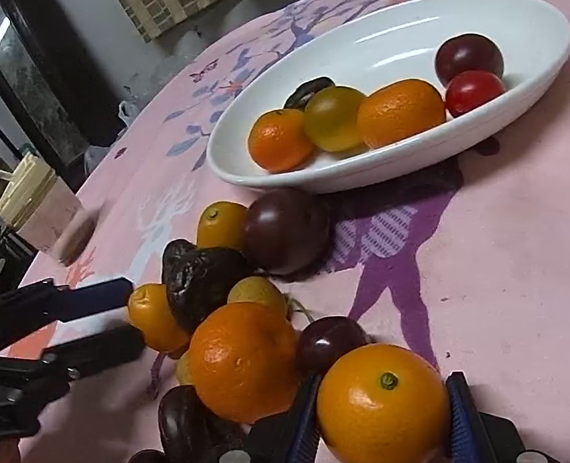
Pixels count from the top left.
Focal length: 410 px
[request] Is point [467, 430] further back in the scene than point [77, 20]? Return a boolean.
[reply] False
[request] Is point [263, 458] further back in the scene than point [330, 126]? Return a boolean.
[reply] False
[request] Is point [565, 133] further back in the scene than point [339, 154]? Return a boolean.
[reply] False
